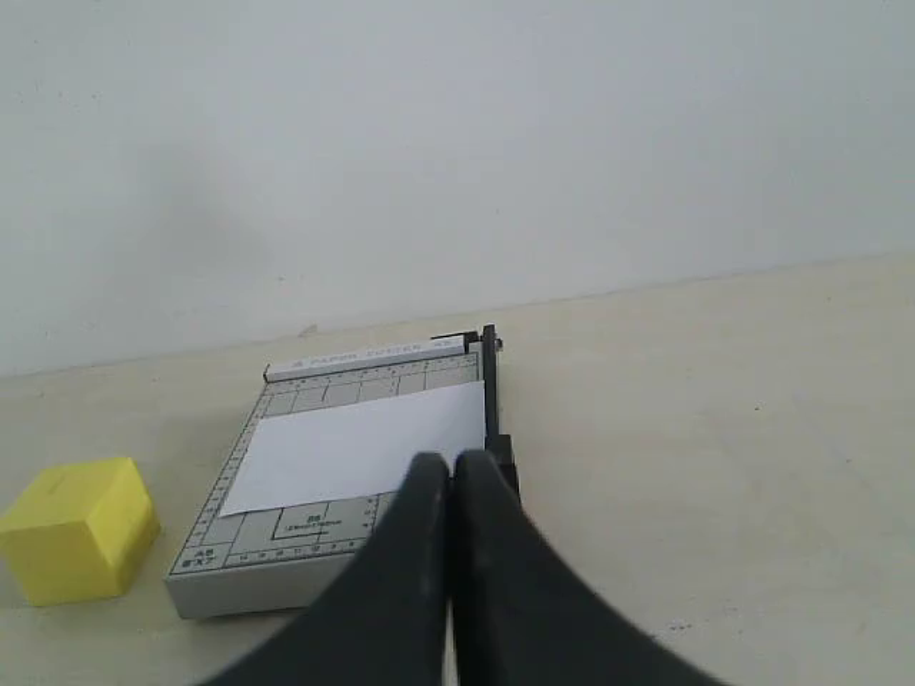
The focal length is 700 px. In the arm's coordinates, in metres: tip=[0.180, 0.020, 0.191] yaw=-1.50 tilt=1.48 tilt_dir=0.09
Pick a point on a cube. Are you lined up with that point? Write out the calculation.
Cube: at (77, 532)
Spot straight below the gripper: below the picture
Error right in the picture ≈ -0.248 m
Error up in the picture ≈ 0.219 m
Picture right, in the arm's axes = (cos(yaw), sin(yaw)) = (cos(-1.50), sin(-1.50)) = (0.071, -0.997)
Picture up, in the arm's axes = (-sin(yaw), cos(yaw)) = (0.997, 0.071)
Move = error right · picture right + error up · picture up = -0.248 · (0.071, -0.997) + 0.219 · (0.997, 0.071) = (0.201, 0.263) m
New position = tip + move = (0.180, 0.020) + (0.201, 0.263) = (0.381, 0.283) m
Length of the move = √(0.201² + 0.263²) = 0.331 m
Lined up (within 0.02 m)? 0.331 ≥ 0.02, so no
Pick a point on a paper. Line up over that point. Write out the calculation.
Paper: at (350, 450)
Spot straight below the gripper: below the picture
Error right in the picture ≈ -0.100 m
Error up in the picture ≈ 0.278 m
Picture right, in the arm's axes = (cos(yaw), sin(yaw)) = (cos(-1.50), sin(-1.50)) = (0.071, -0.997)
Picture up, in the arm's axes = (-sin(yaw), cos(yaw)) = (0.997, 0.071)
Move = error right · picture right + error up · picture up = -0.100 · (0.071, -0.997) + 0.278 · (0.997, 0.071) = (0.270, 0.119) m
New position = tip + move = (0.180, 0.020) + (0.270, 0.119) = (0.450, 0.139) m
Length of the move = √(0.270² + 0.119²) = 0.295 m
Lined up to begin with (within 0.02 m)? 0.295 ≥ 0.02, so no
